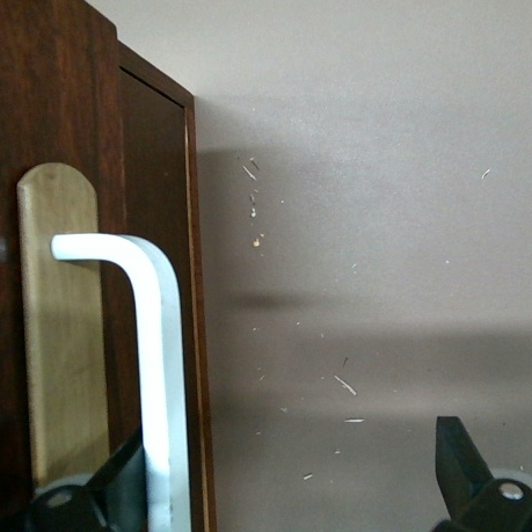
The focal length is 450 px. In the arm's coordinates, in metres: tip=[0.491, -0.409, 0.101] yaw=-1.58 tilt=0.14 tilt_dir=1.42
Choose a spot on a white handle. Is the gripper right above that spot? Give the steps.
White handle: pixel (151, 358)
Where the gripper would land: (342, 347)
Offset right in the picture ≈ -0.031 m
Offset up in the picture ≈ 0.040 m (as if seen from straight overhead; perspective puts the point's pixel below the landing spot)
Picture right, in the arm's axes = (cos(yaw), sin(yaw)) = (cos(-1.58), sin(-1.58)) = (-0.009, -1.000)
Picture up, in the arm's axes = (-sin(yaw), cos(yaw)) = (1.000, -0.009)
Move = offset right × picture right + offset up × picture up = -0.031 × (-0.009, -1.000) + 0.040 × (1.000, -0.009) = (0.040, 0.031) m
New position = tip + move = (0.491, -0.409) + (0.040, 0.031) = (0.531, -0.378) m
Length of the move = √(0.040² + 0.031²) = 0.051 m
Lined up (within 0.02 m)? 0.051 ≥ 0.02, so no
